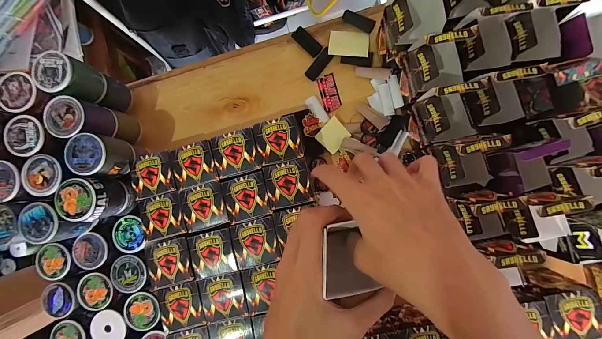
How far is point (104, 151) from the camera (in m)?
0.374
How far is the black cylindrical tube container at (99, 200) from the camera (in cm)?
39.7
